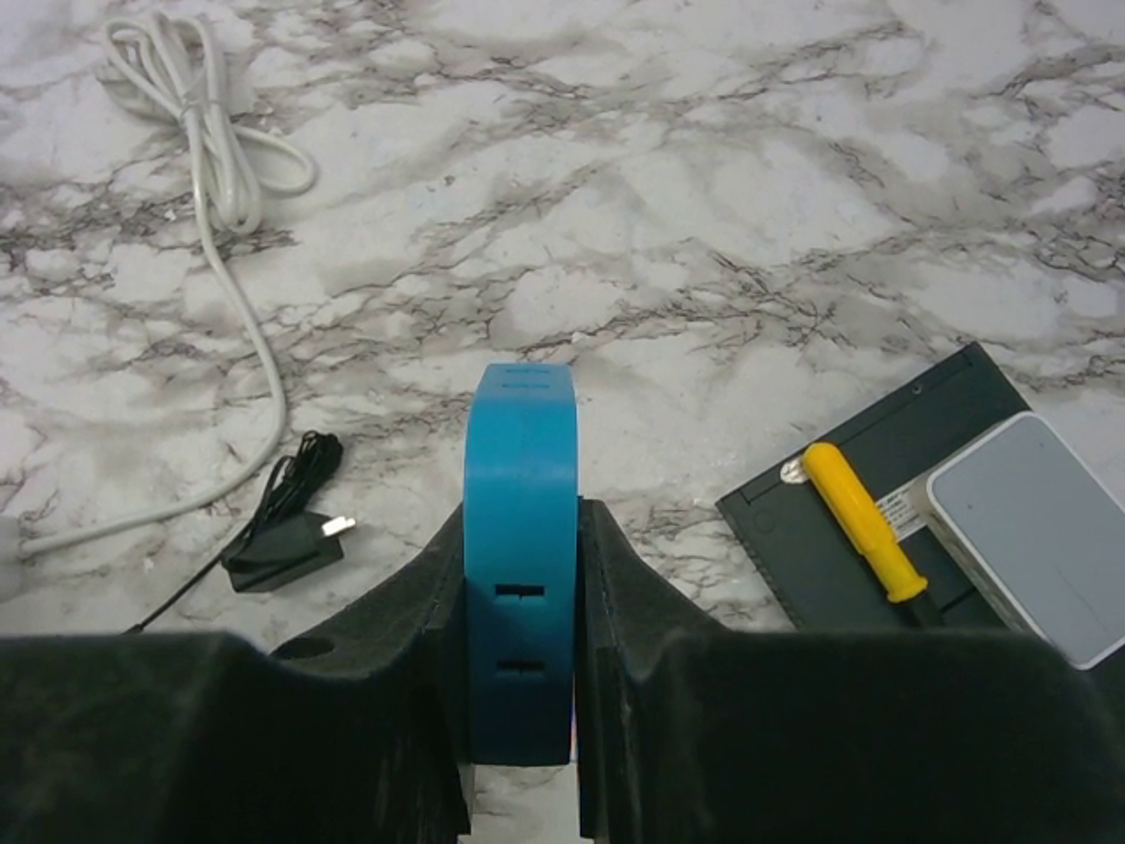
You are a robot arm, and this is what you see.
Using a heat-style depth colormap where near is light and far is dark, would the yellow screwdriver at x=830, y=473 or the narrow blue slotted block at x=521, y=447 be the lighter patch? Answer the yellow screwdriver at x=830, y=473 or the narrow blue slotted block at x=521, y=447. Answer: the narrow blue slotted block
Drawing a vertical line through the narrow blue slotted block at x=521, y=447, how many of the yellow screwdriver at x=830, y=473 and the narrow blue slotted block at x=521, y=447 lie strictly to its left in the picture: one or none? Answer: none
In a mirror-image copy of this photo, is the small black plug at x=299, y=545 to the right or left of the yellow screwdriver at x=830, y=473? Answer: right
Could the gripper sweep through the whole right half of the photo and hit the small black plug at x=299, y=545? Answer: no
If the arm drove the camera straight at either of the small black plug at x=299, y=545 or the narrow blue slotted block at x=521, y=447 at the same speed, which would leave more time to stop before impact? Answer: the small black plug
